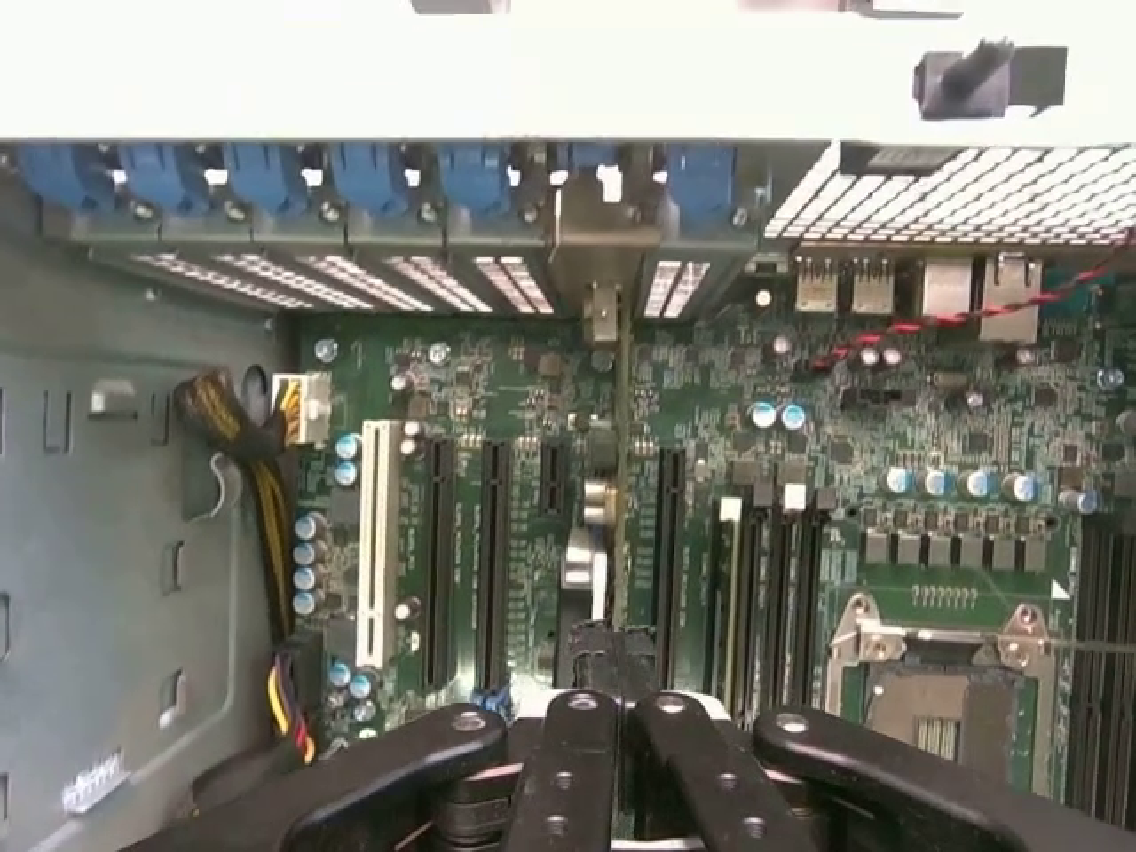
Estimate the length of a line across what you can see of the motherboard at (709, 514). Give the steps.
Actual size ≈ 27.5 cm
Edge pixels: (300, 486), (1086, 541)
Size in pixels = sqrt((1086 - 300)^2 + (541 - 486)^2) = 788 px
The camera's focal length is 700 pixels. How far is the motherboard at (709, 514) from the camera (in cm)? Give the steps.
Depth = focal length * actual size / size in pixels = 700 * 27.5 / 788 = 24.4 cm
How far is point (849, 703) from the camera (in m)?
0.241
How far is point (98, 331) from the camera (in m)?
0.166
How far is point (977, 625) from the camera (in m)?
0.238
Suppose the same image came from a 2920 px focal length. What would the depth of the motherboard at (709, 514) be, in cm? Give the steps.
Depth = focal length * actual size / size in pixels = 2920 * 27.5 / 788 = 101.9 cm
